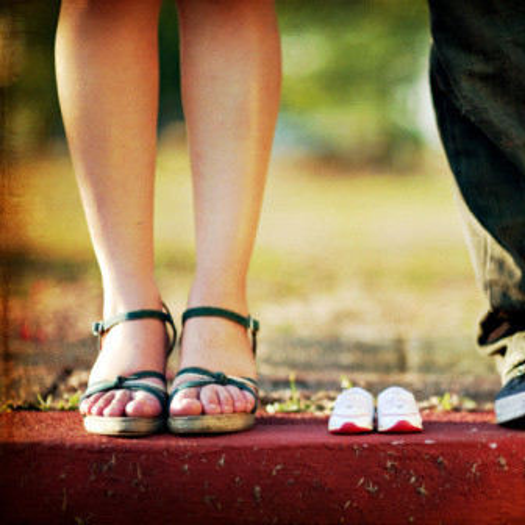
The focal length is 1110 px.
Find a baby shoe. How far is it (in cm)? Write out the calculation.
Pixel: (352, 413)
Edge pixels: (339, 433), (366, 391)
Size in the image = sqrt((366 - 339)^2 + (433 - 391)^2) = 50 px
Real size ≈ 5.4 cm
Distance = focal length * real size / size in the image = 1110 * 5.4 / 50 = 119.9 cm
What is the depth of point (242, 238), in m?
1.27
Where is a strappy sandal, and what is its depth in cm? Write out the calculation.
Pixel: (130, 383)
Edge pixels: (121, 435), (142, 310)
Size in the image = sqrt((142 - 121)^2 + (435 - 310)^2) = 127 px
Real size ≈ 13.3 cm
Distance = focal length * real size / size in the image = 1110 * 13.3 / 127 = 116.2 cm
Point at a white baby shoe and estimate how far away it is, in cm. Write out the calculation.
Pixel: (399, 411)
Edge pixels: (382, 392), (414, 432)
Size in the image = sqrt((414 - 382)^2 + (432 - 392)^2) = 51 px
Real size ≈ 5.5 cm
Distance = focal length * real size / size in the image = 1110 * 5.5 / 51 = 119.7 cm
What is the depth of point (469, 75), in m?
1.26
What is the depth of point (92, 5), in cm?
122.2
